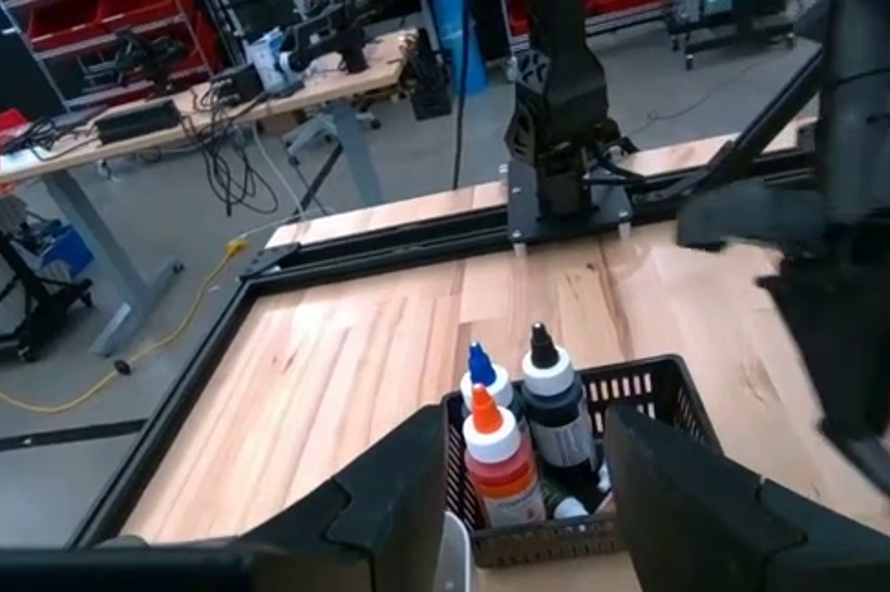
Operator: is the small orange bottle @ 497,457 over 2 cm wide
Robot: yes
Operator: please estimate depth for the white cap @ 547,380
Robot: The white cap @ 547,380 sits about 31.5 cm away.
Operator: How far is the basket @ 647,384 from where the picture was taken?
Robot: Somewhere near 36.9 cm.
